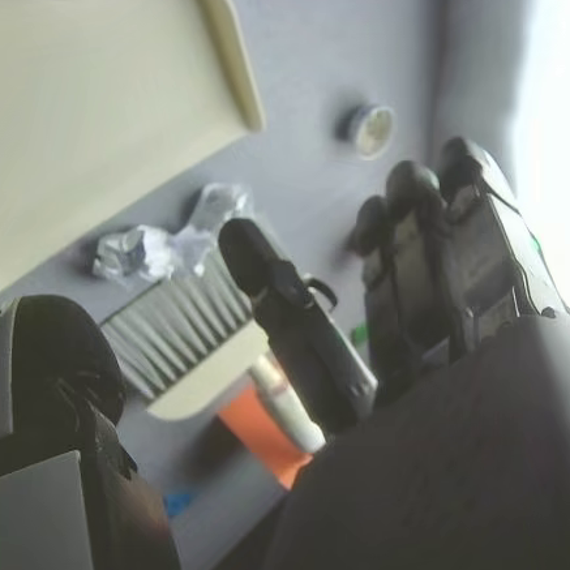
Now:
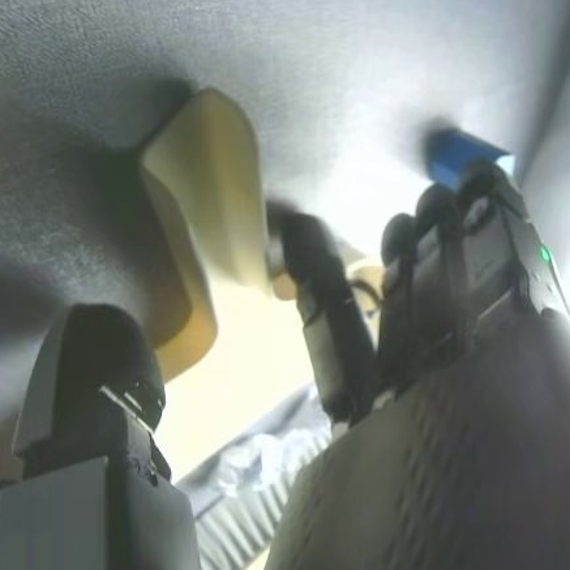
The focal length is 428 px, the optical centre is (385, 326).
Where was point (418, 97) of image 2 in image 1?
out of view
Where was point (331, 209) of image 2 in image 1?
out of view
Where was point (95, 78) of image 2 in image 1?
out of view
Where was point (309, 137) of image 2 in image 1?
out of view
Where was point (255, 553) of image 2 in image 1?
[188, 369]
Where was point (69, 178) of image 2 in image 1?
out of view
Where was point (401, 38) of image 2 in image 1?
out of view
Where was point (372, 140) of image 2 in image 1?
out of view
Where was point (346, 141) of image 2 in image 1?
out of view
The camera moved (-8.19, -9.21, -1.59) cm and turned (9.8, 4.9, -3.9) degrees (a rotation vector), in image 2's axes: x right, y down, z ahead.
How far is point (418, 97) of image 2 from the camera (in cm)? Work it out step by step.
In image 1: out of view, so can't triangulate
Depth ≈ 19.6 cm
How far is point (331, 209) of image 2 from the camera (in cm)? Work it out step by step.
In image 1: out of view, so can't triangulate
Depth ≈ 19.6 cm
